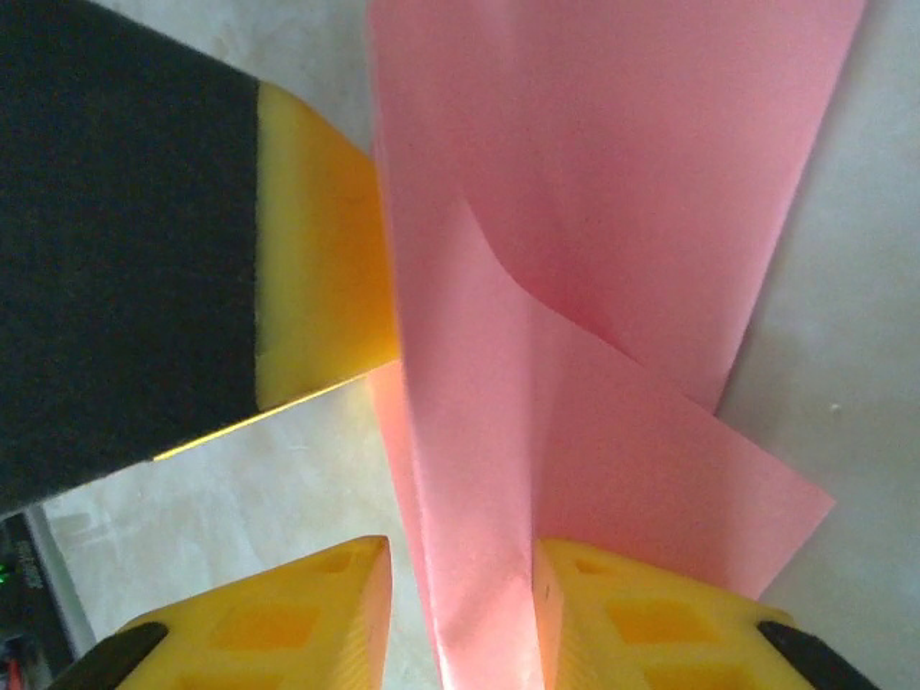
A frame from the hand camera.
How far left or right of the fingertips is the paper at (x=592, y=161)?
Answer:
2 cm to the right.
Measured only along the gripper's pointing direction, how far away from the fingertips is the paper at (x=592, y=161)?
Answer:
Roughly 3 cm.
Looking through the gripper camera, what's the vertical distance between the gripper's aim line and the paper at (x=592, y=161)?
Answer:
6 cm up.
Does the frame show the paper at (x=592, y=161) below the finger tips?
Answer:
No.
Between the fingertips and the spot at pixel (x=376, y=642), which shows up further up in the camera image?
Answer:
The fingertips.
